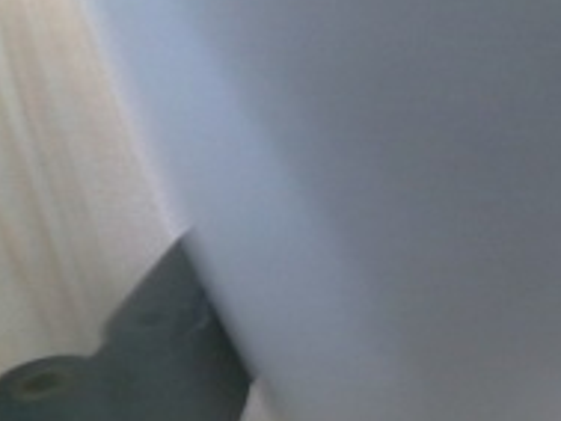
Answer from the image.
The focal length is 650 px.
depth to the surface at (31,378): 6.9 cm
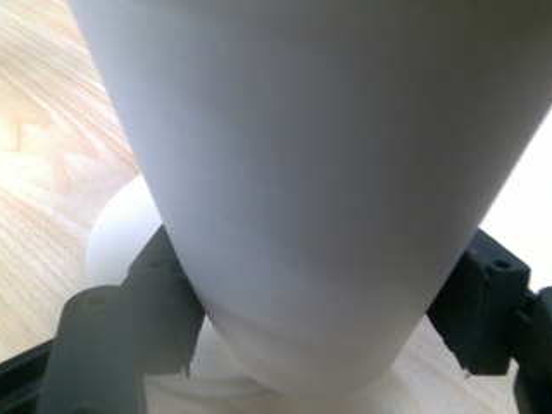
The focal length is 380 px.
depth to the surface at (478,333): 7.2 cm
